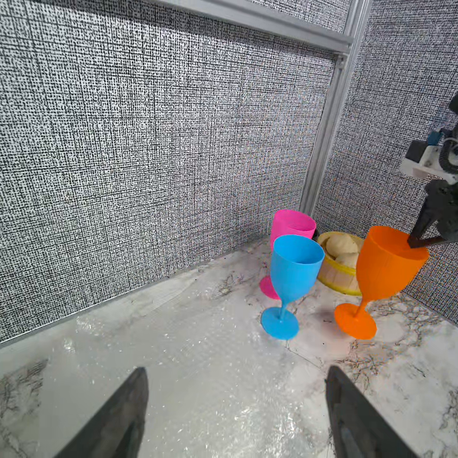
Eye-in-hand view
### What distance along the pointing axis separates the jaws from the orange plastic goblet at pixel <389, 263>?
Around 24.5 centimeters to go.

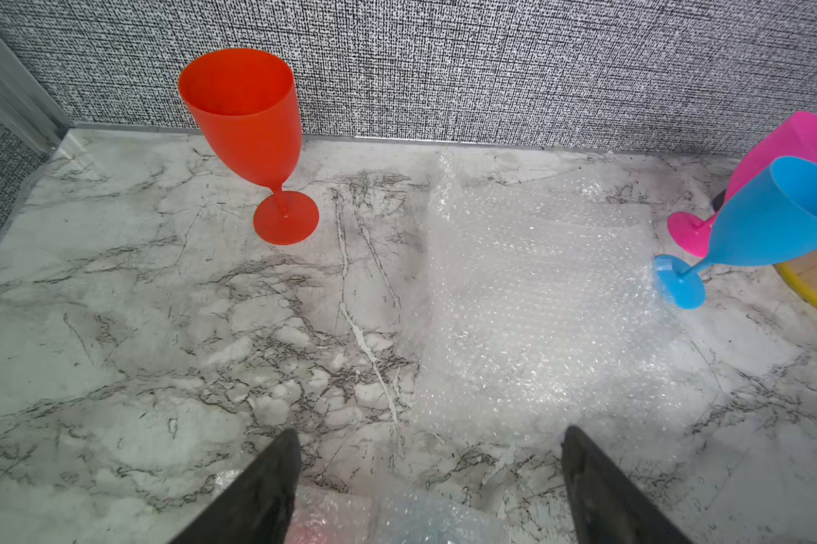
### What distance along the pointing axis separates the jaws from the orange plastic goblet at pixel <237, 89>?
Around 25.3 centimeters to go.

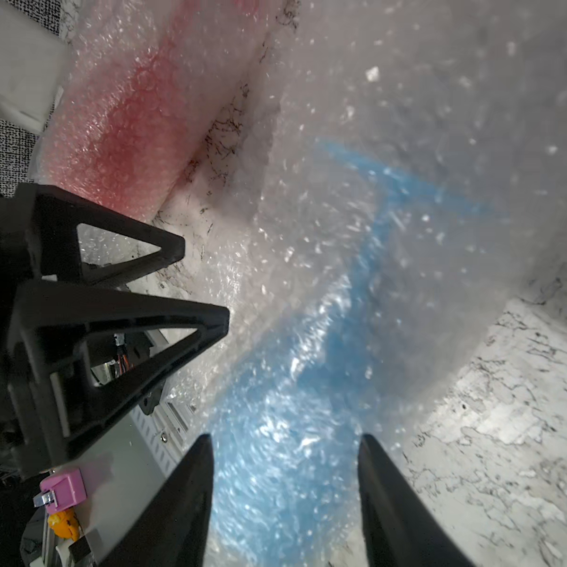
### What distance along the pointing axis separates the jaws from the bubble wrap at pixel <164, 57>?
Around 15.4 centimeters to go.

